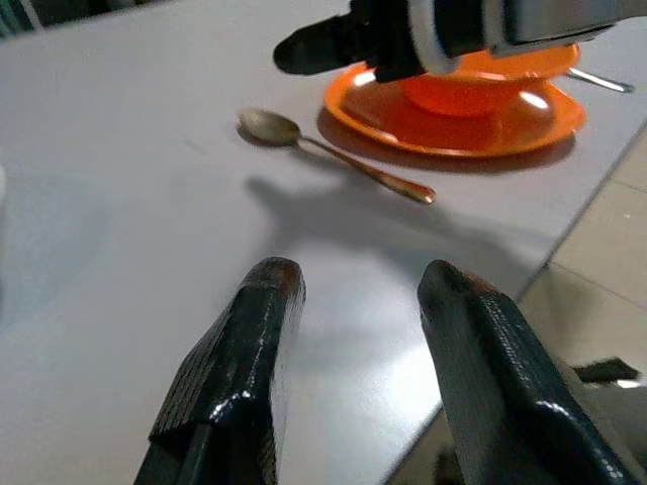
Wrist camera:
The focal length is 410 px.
> Find which of the surface at <169, 258> and the surface at <554, 133> lies farther from the camera.
[A] the surface at <169, 258>
[B] the surface at <554, 133>
B
> For the surface at <24, 220> and the surface at <378, 125>, whose distance to the camera is larger?
[A] the surface at <24, 220>
[B] the surface at <378, 125>
B
> The surface at <537, 190> — depth?
[A] 15 cm
[B] 30 cm
[C] 7 cm
B
> Which is closer to the camera if you compare the surface at <534, 41> and the surface at <290, 124>?
[A] the surface at <290, 124>
[B] the surface at <534, 41>
B
> Measure the straight-line distance from the surface at <554, 133> to the surface at <24, 220>.
[A] 24 cm
[B] 40 cm
B
